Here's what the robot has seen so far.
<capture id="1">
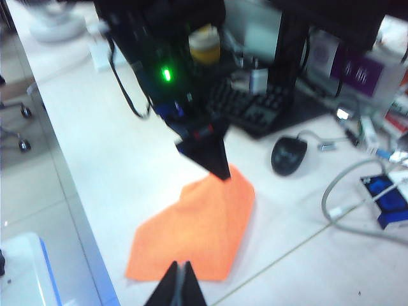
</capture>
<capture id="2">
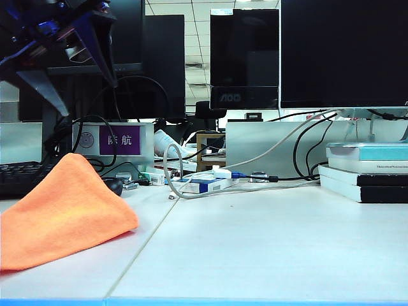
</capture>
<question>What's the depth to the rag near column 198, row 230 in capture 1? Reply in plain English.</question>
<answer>Approximately 49.1 cm.</answer>
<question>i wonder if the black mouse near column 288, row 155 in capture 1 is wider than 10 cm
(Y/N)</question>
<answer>N</answer>
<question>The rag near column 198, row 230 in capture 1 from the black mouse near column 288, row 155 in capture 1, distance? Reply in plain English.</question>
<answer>approx 22.4 cm</answer>
